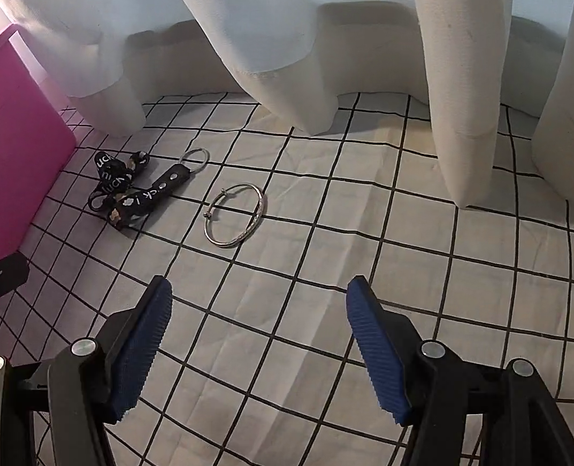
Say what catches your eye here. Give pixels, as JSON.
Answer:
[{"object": "silver bangle", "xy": [235, 215]}]

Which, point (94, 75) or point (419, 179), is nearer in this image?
point (419, 179)

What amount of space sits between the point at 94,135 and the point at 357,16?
336 mm

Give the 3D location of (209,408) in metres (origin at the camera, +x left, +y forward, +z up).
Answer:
(0.045, 0.179, -0.109)

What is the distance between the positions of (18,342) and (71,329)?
8.7cm

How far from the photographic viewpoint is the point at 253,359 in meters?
0.189

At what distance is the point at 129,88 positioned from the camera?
0.298m

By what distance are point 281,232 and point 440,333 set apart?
0.124 meters

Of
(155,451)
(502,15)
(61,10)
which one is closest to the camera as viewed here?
(502,15)

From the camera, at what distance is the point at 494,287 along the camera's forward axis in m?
0.173

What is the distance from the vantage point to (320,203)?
0.228 m

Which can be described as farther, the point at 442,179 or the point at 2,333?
the point at 2,333

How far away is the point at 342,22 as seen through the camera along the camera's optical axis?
0.720ft

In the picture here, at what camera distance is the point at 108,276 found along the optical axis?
0.801 feet

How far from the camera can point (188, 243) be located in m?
0.240

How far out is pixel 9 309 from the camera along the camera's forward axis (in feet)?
0.839

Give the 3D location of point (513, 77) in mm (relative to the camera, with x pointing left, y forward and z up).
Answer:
(-192, 203, 121)

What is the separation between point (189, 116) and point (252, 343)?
0.239 metres
